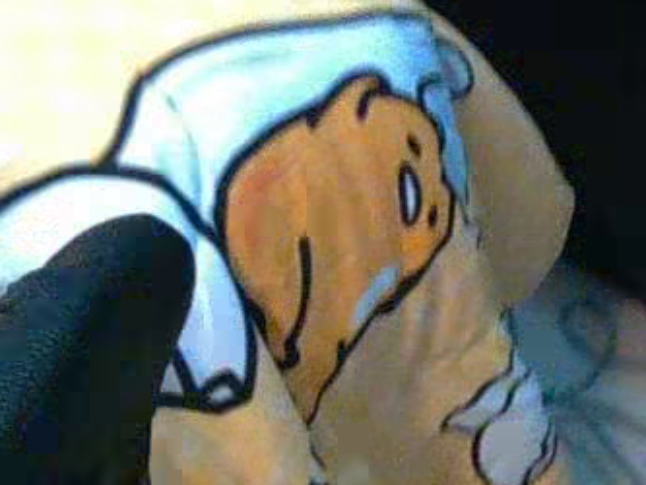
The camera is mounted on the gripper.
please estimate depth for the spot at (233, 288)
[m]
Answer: That's 0.282 meters.
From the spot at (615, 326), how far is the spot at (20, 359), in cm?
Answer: Somewhere around 90.0 centimeters.
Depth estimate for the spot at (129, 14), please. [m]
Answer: 0.321 meters.
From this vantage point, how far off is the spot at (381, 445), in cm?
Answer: I'd estimate 36.8 centimeters.
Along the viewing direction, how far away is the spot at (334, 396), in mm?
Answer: Maybe 326 millimeters.
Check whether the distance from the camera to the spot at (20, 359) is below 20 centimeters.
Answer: Yep
